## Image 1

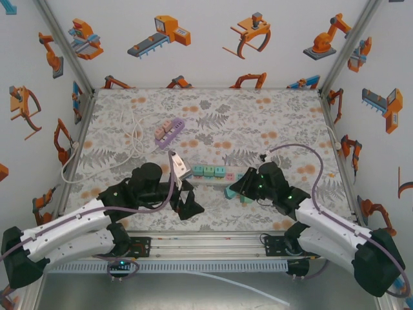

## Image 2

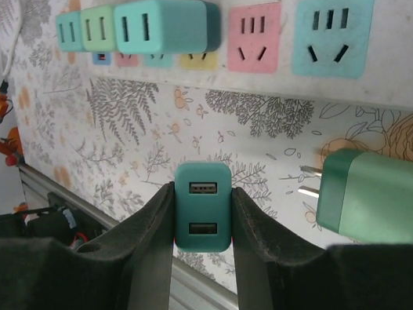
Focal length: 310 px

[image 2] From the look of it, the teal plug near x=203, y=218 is 13.7 cm from the camera.
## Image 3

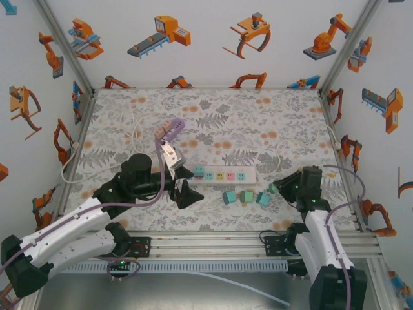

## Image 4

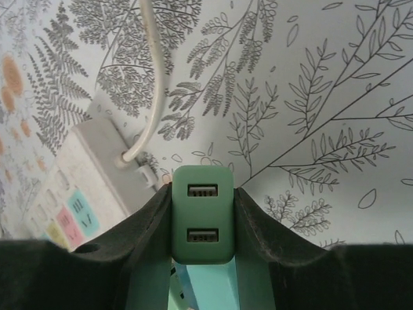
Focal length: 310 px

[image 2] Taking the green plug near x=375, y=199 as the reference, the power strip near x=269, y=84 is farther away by 2.1 cm.
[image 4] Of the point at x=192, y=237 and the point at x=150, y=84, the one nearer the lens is the point at x=192, y=237.
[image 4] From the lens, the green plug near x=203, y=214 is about 12.6 cm away.
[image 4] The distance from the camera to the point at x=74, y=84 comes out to 24.5 cm.
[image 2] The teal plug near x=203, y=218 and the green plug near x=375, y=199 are 7.9 cm apart.
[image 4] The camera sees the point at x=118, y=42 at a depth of 19.6 cm.
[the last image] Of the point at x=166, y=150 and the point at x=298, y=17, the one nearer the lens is the point at x=298, y=17.
